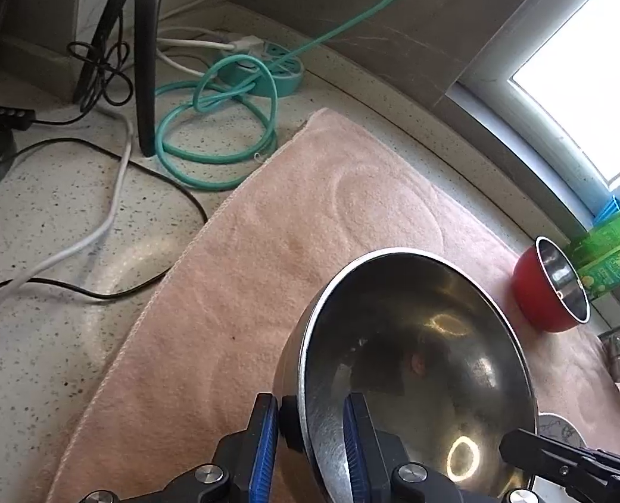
Judging by eye, the spot at 535,114 is 516 mm from the camera.
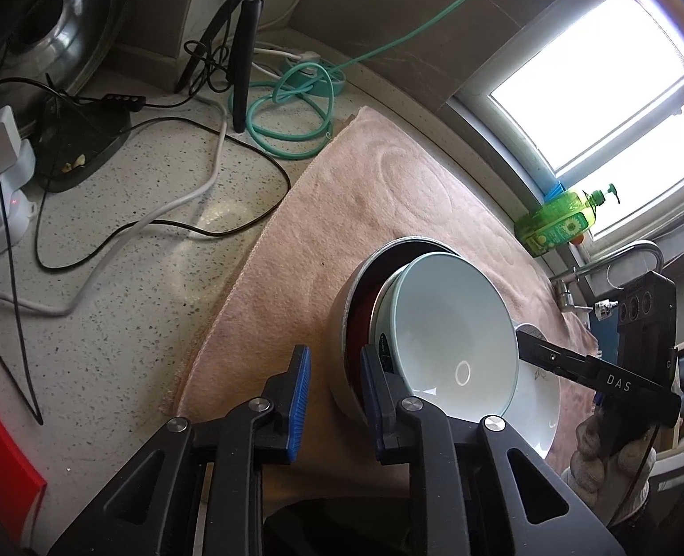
Judging by eye, the spot at 242,393 is 159 mm from the camera.
